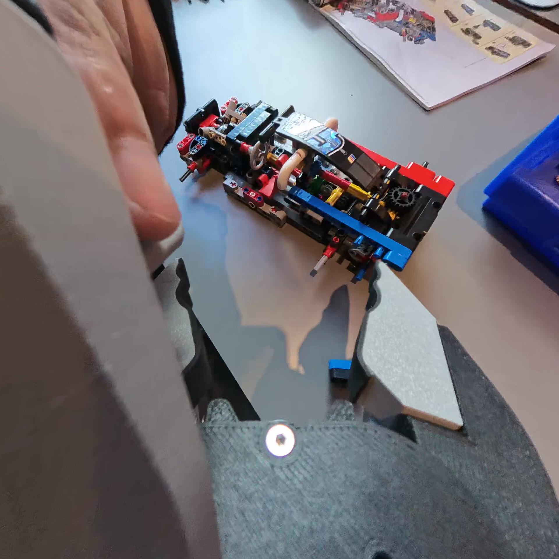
the instruction booklet seen at (432, 48) distance to camera:
304 millimetres
the partly built lego car seen at (314, 181) z-depth:
187 millimetres
pixel (370, 127) z-depth:
267 millimetres
pixel (542, 223) depth value:
181 millimetres
true distance the instruction booklet seen at (432, 48) to the partly built lego car seen at (314, 181):
303 millimetres
